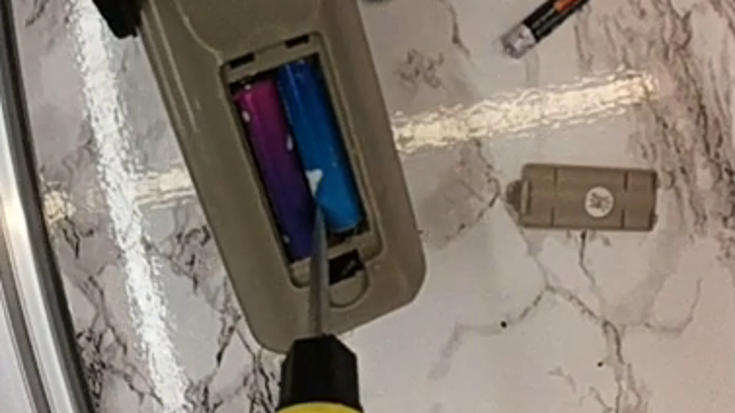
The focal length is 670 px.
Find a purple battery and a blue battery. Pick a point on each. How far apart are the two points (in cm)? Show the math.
Purple battery: at (256, 100), depth ≈ 14.3 cm
Blue battery: at (303, 86), depth ≈ 14.5 cm
Offset in the image plane ≈ 1.0 cm
Depth offset = 14.5 - 14.3 = 0.2 cm
Distance = √(offset in the image plane² + depth offset²) = √(1.0² + 0.2²) = 1.0 cm
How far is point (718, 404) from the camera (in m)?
0.230
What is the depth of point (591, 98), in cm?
23.4
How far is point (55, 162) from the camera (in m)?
0.242
